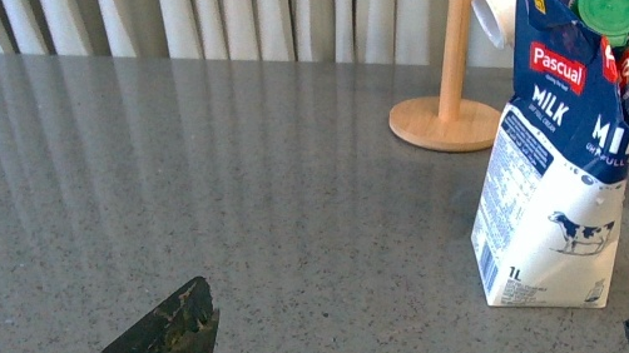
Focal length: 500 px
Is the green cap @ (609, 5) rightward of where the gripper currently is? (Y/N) Y.
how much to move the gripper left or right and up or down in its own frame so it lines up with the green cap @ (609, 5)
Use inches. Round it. The sideways and vertical offset from the gripper's axis to the green cap @ (609, 5) is 4 inches to the right and 1 inch up.
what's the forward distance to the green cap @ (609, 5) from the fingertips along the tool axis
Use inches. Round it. 6 inches or so.
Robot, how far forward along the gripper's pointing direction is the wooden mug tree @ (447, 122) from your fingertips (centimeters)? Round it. 41 centimeters or so.
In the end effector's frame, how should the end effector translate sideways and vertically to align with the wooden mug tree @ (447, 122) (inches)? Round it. It's 3 inches to the right and 6 inches down.
